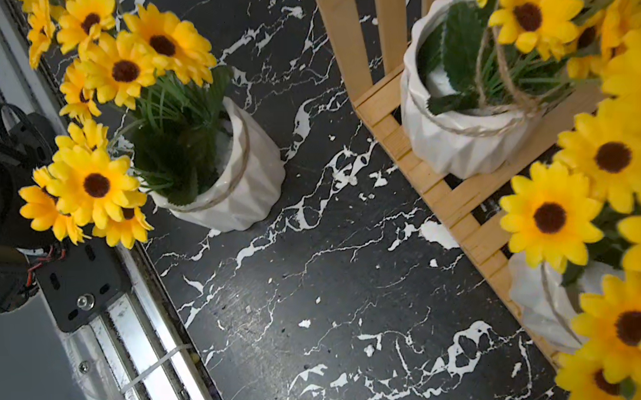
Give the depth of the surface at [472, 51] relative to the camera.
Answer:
I'd say 21.5 cm.
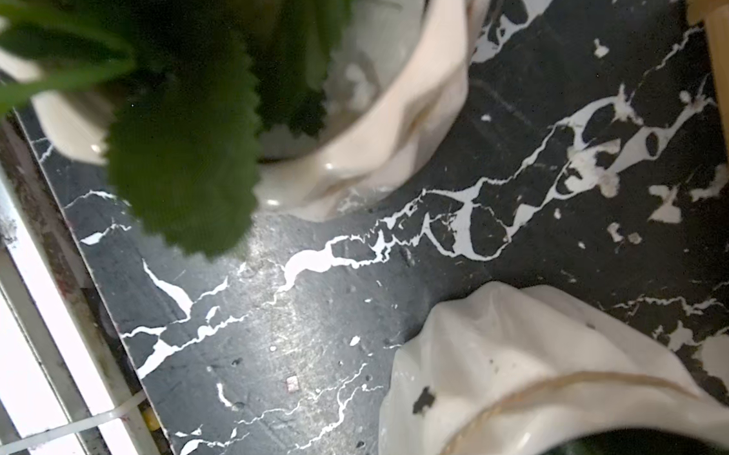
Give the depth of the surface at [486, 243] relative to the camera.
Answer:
I'd say 14.7 cm.
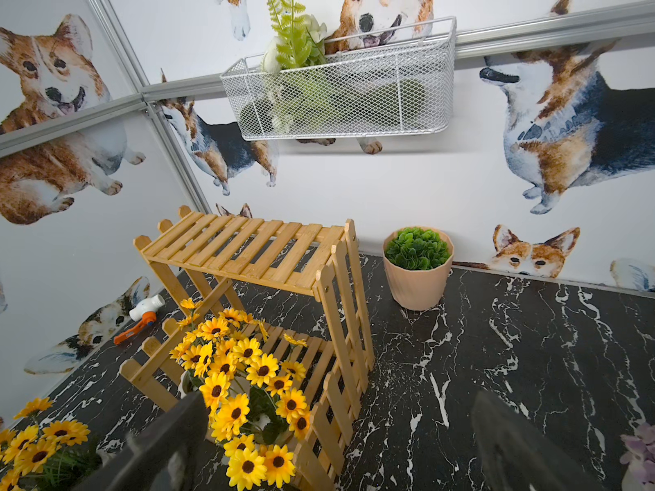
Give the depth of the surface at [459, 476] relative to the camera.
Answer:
I'd say 35.4 cm.
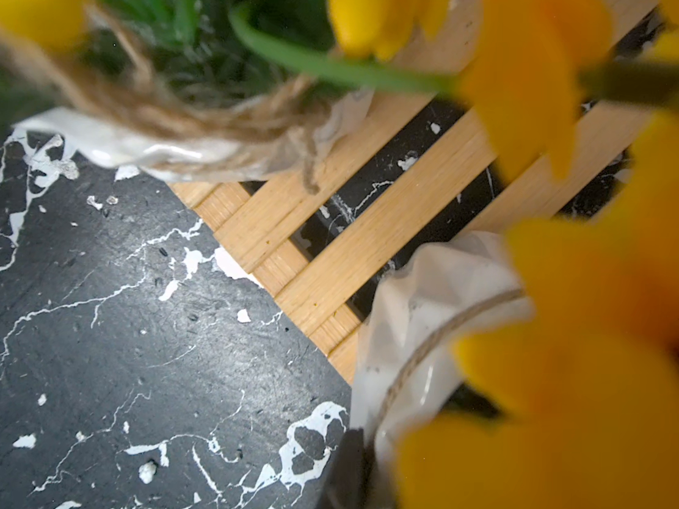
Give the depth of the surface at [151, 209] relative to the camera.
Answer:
I'd say 18.0 cm.
